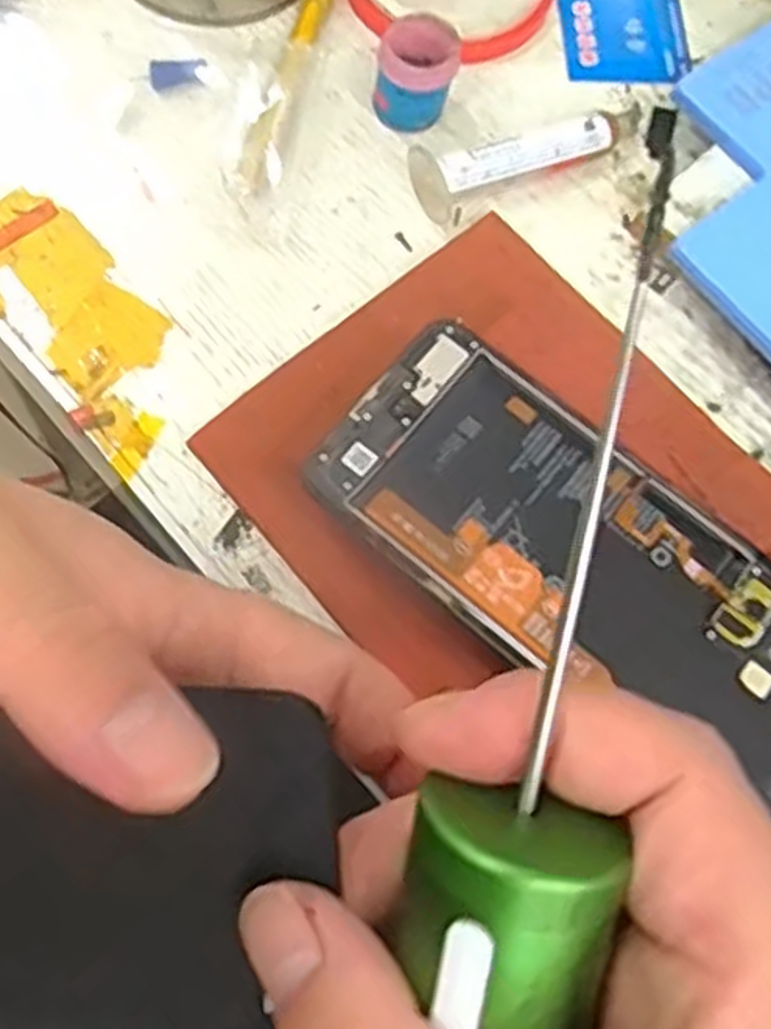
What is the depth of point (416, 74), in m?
0.361
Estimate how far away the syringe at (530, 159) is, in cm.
37.4
